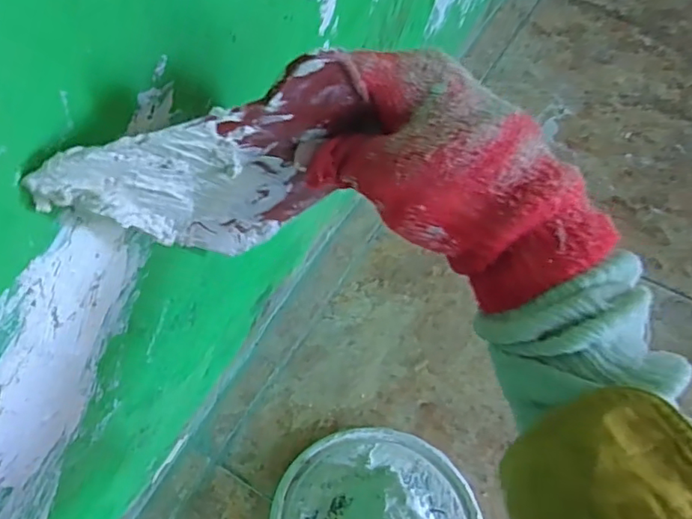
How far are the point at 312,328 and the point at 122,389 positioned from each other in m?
0.262

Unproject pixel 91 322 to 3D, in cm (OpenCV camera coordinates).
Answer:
(-13.2, 3.3, 27.5)

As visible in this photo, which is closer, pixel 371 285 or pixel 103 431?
pixel 103 431

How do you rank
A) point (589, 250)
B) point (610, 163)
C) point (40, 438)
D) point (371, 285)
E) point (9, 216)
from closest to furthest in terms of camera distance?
point (9, 216) → point (589, 250) → point (40, 438) → point (371, 285) → point (610, 163)

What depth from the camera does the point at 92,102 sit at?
220 mm

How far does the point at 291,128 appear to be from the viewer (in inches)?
9.35

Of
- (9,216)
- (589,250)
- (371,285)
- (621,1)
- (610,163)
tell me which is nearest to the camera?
(9,216)

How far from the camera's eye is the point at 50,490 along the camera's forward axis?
1.021ft

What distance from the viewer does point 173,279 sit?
343 mm

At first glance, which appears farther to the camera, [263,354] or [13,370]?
[263,354]

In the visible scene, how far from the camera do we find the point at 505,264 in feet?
0.794

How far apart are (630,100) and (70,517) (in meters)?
0.785

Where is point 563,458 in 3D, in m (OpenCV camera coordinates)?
(0.082, 0.077, 0.225)

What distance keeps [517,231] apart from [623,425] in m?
0.080

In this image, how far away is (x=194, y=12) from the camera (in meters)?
0.254

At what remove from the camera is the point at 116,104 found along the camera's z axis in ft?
0.763

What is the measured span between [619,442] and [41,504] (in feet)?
1.009

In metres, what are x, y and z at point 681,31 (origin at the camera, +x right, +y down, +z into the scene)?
(0.442, -0.302, 0.862)

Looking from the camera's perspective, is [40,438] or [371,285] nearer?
[40,438]

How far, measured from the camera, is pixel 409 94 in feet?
0.770

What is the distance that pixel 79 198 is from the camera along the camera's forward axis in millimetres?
205

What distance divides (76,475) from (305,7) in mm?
323

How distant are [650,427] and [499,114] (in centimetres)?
12.8
